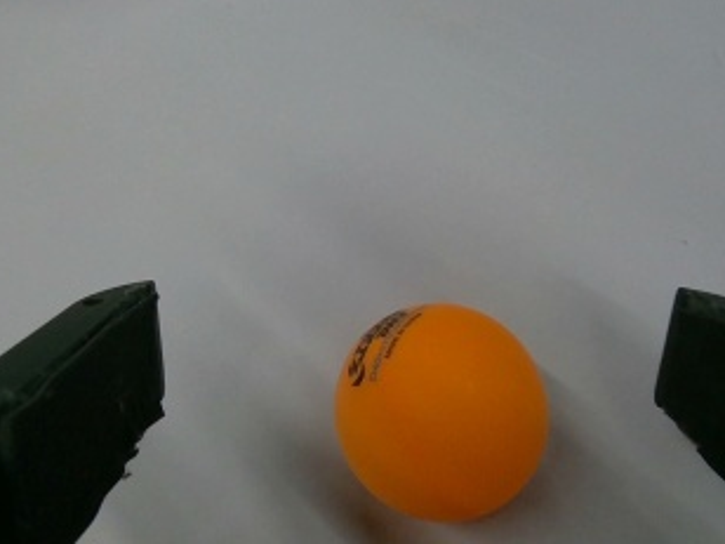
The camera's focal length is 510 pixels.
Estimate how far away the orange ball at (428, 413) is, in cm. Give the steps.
Actual size ≈ 3.8 cm
Edges: (335, 413), (547, 413)
Size in pixels = 547 - 335 = 212 px
Depth = focal length * actual size / size in pixels = 510 * 3.8 / 212 = 9.1 cm
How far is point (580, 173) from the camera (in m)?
0.153
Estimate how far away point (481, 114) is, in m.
0.169
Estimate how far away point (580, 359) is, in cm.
12.2
